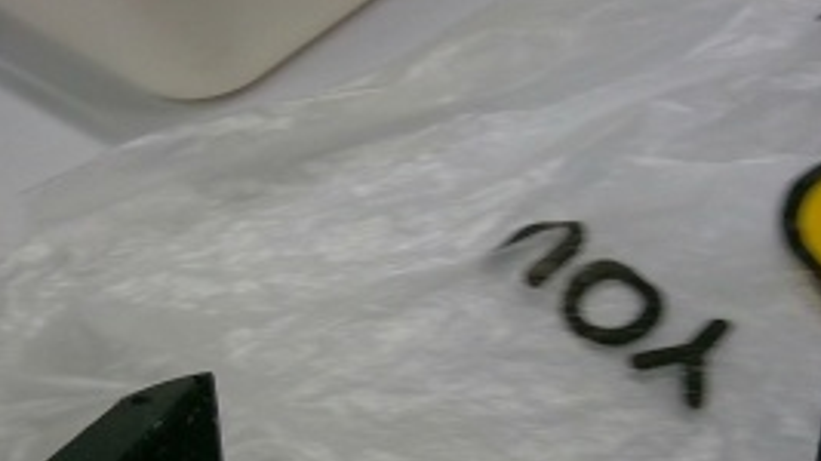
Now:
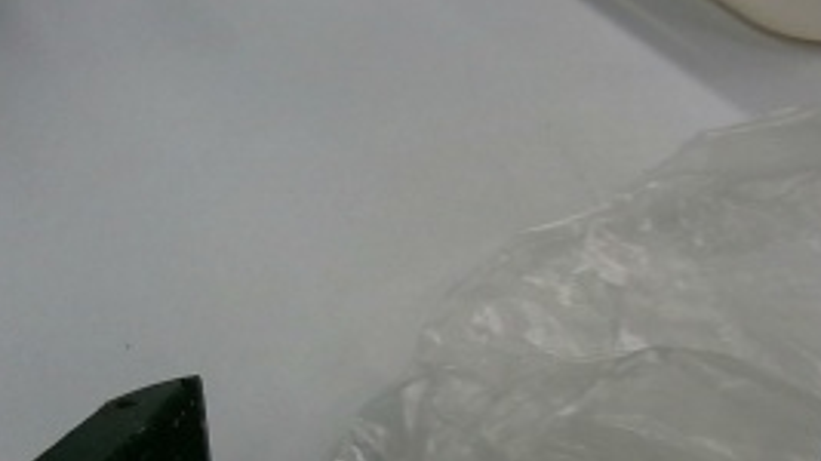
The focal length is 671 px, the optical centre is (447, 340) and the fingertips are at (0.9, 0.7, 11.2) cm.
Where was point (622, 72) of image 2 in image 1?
[53, 152]
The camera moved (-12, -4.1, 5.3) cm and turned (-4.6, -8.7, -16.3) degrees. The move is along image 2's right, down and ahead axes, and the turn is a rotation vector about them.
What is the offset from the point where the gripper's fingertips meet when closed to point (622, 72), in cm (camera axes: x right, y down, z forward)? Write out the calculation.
Match in image 1: (53, 152)
Lens distortion: small
Without the rotation = (53, 152) rotated by (4.6, 8.7, 16.3) degrees = (240, 21)
Disparity in x = 240 - 622 = -382 px
Pixels from centre = 240 - 447 = -207 px
Depth = (focal length * move right - pixels from centre * move ahead) / disparity = (671 * (-12) - (-207) * 5.3) / (-382) = (-8052 - (-1097.1)) / (-382) = -6954.9 / (-382) = 18.2 cm
Right of the camera = (x - centre x) * depth / focal length = (622 - 447) * 18.2 / 671 = 4.7 cm
Down from the camera = (y - centre y) * depth / focal length = (72 - 340) * 18.2 / 671 = -7.3 cm
Offset = (right, down, depth) - fingertips = (4.7, -7.3, 18.2) - (0.9, 0.7, 11.2) = (3.8, -8.0, 7.0) cm
Between the fingers? no
